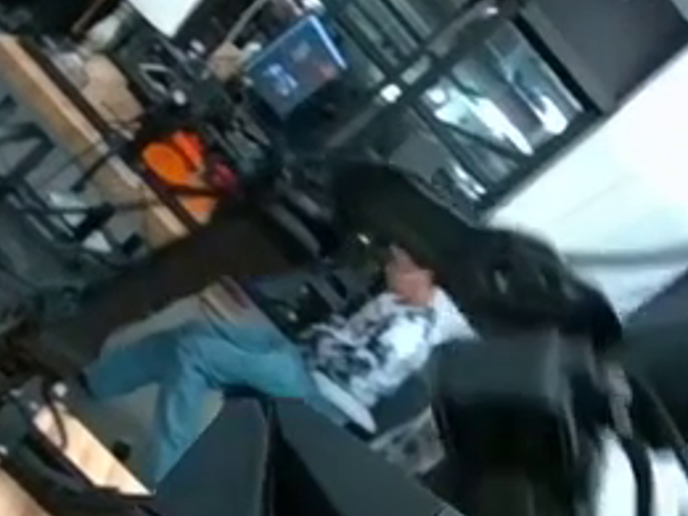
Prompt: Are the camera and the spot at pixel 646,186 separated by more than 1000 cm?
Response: No.

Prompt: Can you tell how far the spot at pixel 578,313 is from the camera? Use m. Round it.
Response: 0.43 m, roughly.

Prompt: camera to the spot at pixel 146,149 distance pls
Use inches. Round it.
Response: That's 87 in.

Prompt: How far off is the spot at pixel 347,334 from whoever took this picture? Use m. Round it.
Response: Maybe 2.84 m.

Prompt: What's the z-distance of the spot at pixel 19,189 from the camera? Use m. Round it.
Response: I'd estimate 3.18 m.

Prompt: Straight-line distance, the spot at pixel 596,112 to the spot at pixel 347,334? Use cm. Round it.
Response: Looks like 282 cm.

